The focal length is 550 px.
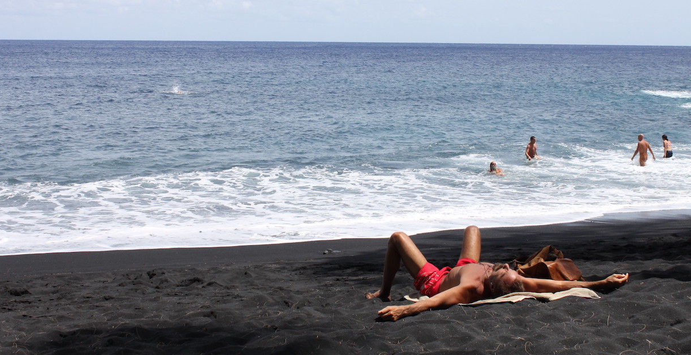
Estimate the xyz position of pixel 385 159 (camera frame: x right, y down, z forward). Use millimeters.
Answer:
(1316, -616, 18191)

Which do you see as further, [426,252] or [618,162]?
[618,162]

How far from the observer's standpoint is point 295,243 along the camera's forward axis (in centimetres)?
904

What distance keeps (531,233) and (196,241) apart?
19.0 ft

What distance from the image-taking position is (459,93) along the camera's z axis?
127 ft

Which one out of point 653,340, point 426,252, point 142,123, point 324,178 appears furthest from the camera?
point 142,123

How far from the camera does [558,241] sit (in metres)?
8.69

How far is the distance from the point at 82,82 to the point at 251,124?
2508 cm

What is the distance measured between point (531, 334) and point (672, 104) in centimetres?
3546

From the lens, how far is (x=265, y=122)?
25839 mm

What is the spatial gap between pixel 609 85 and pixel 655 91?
3714 millimetres

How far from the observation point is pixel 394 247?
17.0ft

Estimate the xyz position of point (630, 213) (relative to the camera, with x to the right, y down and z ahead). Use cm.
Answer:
(587, 73, 1125)

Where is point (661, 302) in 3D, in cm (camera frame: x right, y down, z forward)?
(256, 101, 443)

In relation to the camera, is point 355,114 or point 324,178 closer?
point 324,178

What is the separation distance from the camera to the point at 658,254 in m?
7.02

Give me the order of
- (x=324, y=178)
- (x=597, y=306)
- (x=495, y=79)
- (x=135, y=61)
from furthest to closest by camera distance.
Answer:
(x=135, y=61) > (x=495, y=79) > (x=324, y=178) > (x=597, y=306)

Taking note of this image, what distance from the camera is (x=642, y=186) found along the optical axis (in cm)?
1401

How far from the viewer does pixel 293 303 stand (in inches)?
212

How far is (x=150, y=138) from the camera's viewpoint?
69.2 ft

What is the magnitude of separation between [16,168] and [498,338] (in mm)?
15801

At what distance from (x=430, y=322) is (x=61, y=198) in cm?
1071

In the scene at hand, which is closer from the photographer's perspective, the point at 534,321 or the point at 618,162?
the point at 534,321
